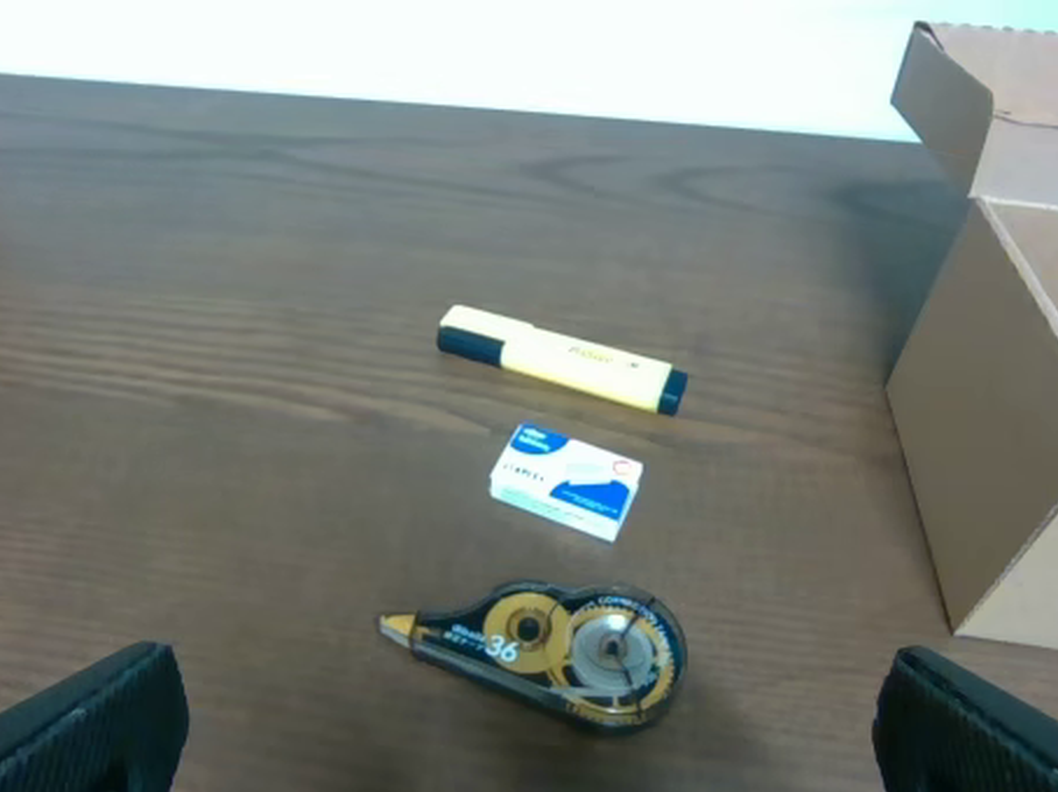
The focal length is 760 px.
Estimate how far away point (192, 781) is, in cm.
21.7
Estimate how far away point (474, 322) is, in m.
0.355
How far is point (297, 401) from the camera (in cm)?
33.5
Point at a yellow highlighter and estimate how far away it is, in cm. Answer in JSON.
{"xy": [481, 336], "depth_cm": 35.0}
